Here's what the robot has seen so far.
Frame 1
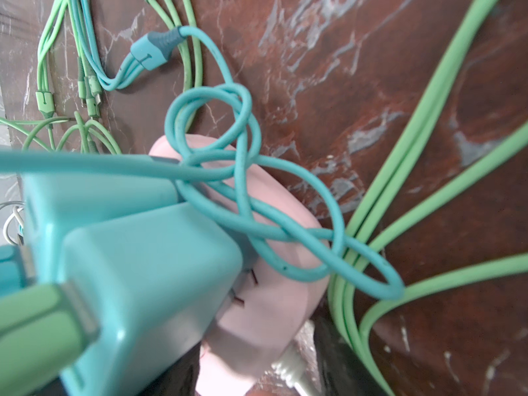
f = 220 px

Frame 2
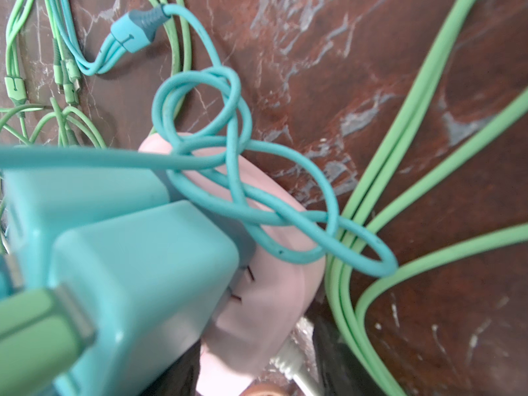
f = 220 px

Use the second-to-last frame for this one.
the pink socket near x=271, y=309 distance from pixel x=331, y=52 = 8.9 cm
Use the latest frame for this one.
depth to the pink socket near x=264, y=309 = 7.8 cm
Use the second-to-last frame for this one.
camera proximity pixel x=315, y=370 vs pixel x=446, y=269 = Pixel x=446, y=269
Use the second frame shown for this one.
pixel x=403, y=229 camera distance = 7.9 cm
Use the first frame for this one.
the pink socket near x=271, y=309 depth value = 7.9 cm
